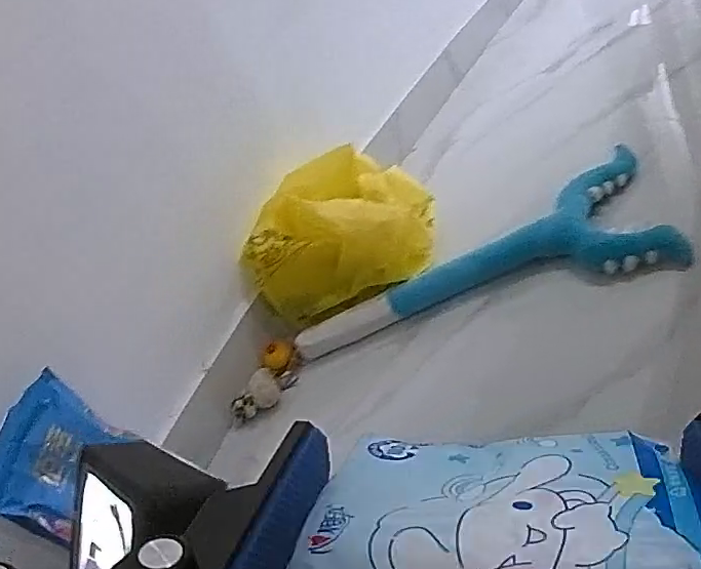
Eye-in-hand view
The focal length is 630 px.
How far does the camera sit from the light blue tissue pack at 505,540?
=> 8.9 centimetres
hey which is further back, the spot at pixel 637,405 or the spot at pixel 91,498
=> The spot at pixel 637,405
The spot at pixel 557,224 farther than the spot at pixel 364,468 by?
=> 78.3 centimetres
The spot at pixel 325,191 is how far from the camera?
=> 105.5 centimetres
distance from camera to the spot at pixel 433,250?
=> 109.1 centimetres
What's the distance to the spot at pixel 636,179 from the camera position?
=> 93.9 centimetres
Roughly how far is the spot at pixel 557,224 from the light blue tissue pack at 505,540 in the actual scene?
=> 86.7 centimetres
